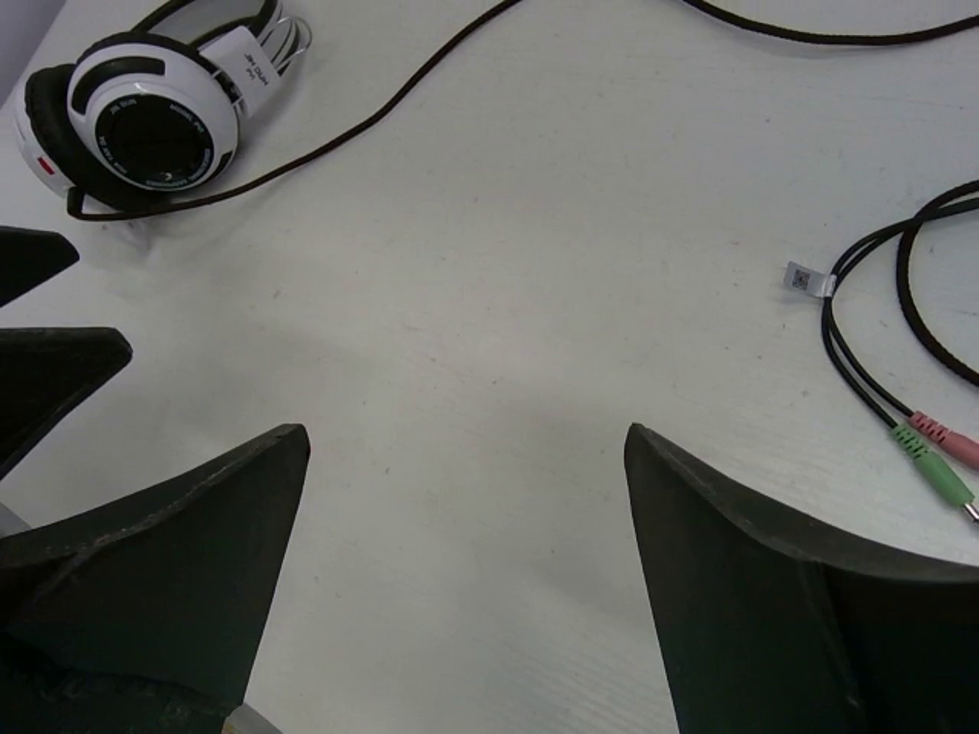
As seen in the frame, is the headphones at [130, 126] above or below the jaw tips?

above

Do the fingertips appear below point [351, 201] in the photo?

yes

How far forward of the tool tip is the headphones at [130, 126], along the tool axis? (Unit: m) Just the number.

0.267

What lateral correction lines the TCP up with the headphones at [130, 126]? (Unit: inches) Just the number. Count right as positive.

-8.5

